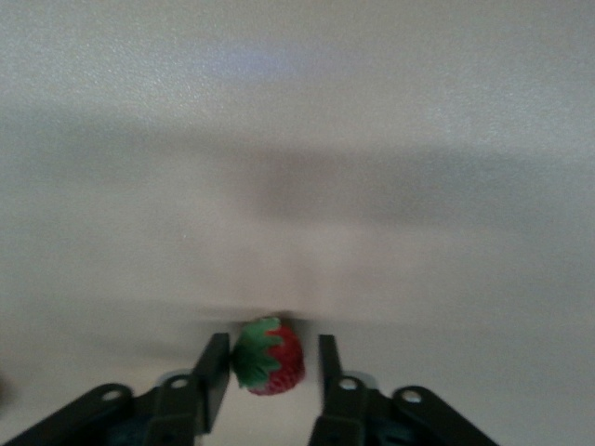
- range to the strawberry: 14.5 centimeters
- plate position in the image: Plate not visible
